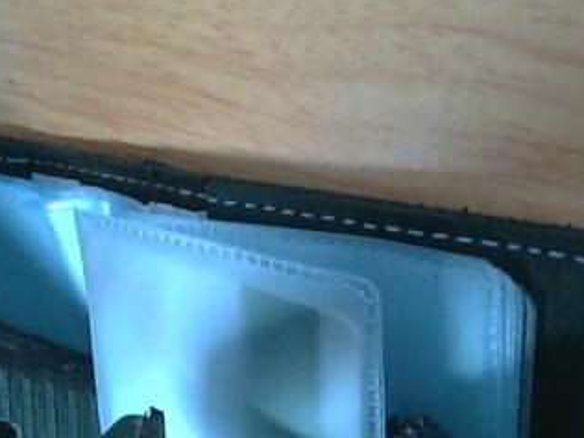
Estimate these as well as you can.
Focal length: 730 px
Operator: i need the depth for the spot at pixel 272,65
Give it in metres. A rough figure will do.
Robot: I'd say 0.10 m.
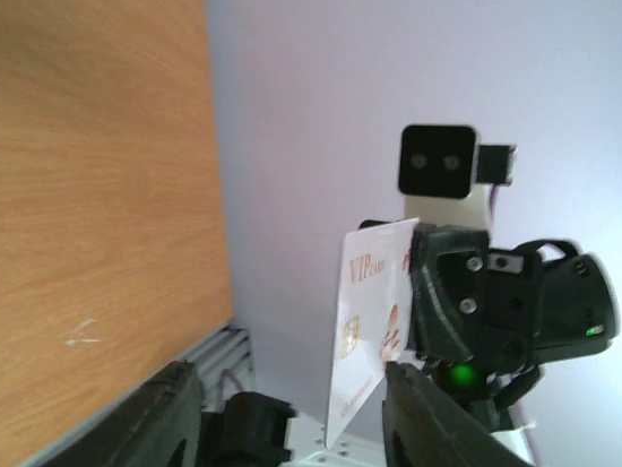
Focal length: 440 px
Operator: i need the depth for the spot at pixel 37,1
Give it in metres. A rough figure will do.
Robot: I'd say 0.37 m.
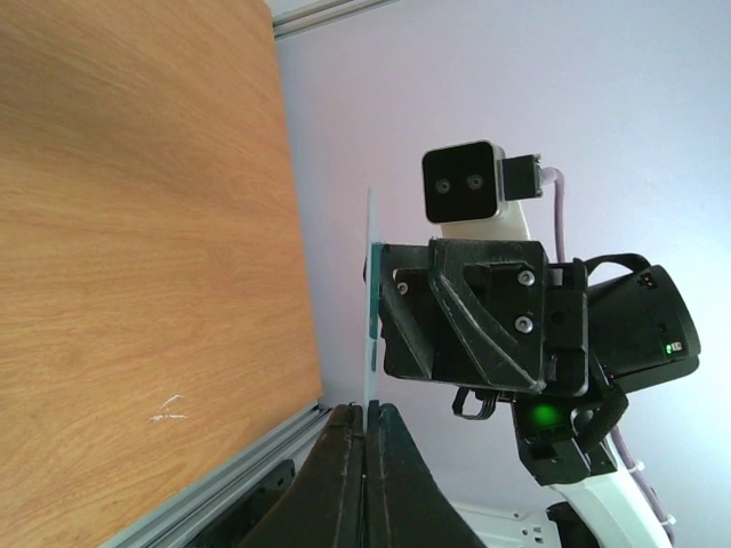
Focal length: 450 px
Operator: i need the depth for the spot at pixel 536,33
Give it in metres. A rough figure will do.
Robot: I'd say 0.72 m.
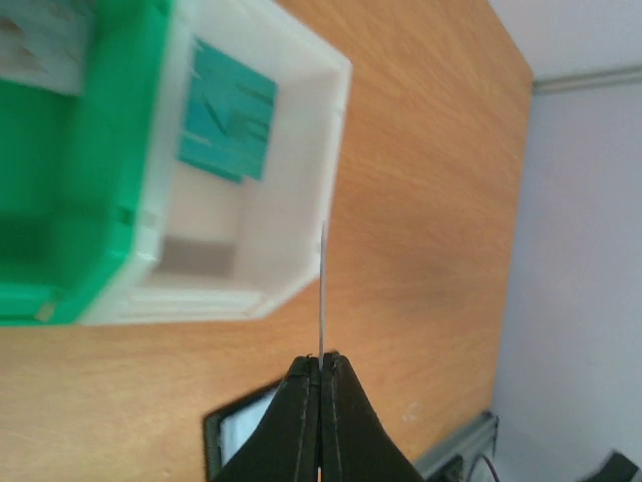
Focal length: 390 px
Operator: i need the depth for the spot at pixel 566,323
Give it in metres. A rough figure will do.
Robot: I'd say 0.77 m.
